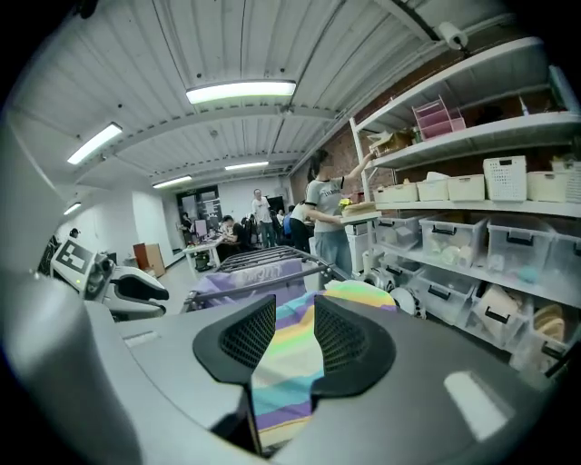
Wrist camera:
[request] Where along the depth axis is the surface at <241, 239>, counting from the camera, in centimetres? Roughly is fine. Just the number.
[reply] 271
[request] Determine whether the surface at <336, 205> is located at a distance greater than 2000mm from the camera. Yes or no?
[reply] no
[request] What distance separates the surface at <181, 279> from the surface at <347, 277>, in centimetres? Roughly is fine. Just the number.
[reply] 366
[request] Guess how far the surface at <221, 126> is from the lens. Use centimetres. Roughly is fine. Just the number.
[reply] 205
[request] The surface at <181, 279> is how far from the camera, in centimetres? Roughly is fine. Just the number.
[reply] 256
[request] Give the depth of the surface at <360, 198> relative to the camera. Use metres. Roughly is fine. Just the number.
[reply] 1.87
